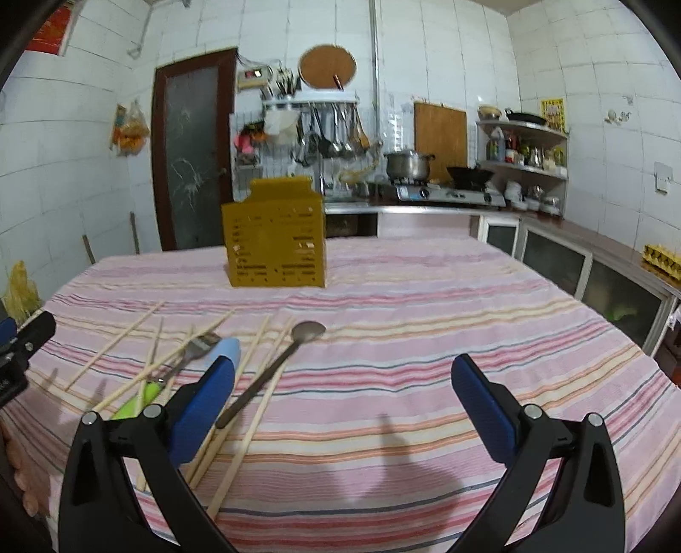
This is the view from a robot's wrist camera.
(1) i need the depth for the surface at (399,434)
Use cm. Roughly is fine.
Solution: 16
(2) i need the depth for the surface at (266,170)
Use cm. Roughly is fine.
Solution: 151
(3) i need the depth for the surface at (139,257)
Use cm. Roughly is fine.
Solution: 52
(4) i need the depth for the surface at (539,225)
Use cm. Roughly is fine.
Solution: 112
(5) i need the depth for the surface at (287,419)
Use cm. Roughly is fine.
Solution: 17
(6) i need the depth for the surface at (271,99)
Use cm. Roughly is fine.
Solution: 127
